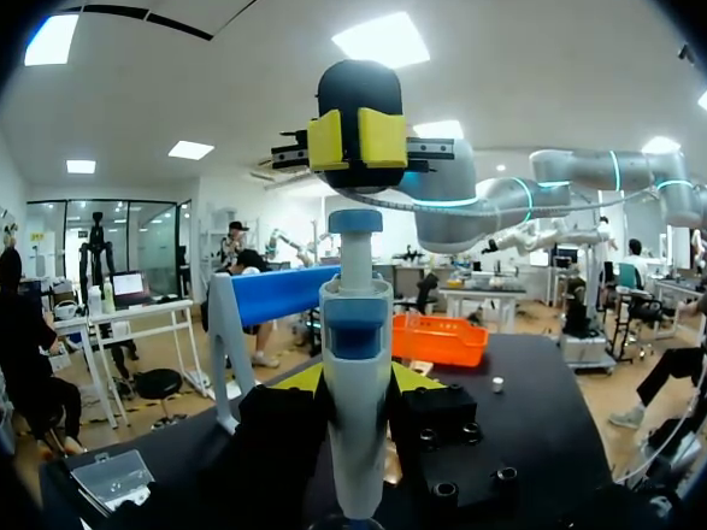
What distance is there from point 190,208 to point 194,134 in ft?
7.690

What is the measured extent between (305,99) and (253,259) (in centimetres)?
171.6

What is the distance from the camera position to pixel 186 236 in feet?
15.860

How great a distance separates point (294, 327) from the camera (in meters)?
3.247

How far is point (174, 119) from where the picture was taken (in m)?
2.048

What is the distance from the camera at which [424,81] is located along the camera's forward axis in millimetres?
1870

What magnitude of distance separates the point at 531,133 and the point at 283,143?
348.1 centimetres

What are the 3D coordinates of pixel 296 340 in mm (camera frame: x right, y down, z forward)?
(-667, 886, 2877)

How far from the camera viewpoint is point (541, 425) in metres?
0.288

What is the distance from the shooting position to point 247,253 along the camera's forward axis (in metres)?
1.937

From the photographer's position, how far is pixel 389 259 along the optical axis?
5.396 m

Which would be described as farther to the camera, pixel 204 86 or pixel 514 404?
pixel 204 86

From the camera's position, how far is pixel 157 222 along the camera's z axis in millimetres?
4400

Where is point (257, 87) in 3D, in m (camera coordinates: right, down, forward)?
(-0.914, -1.688, 1.869)

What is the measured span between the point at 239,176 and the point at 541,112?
5154 mm

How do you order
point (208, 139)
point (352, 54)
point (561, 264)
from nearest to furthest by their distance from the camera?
point (352, 54), point (208, 139), point (561, 264)

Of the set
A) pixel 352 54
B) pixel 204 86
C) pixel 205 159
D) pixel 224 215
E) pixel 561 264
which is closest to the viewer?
pixel 352 54

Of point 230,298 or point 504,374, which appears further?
point 504,374

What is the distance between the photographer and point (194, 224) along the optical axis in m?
4.197

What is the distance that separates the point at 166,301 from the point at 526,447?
6.523ft

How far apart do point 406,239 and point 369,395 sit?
5600 millimetres

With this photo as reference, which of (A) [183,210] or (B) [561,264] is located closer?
(B) [561,264]

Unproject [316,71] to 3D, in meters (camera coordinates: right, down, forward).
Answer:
(-0.330, -1.698, 1.757)
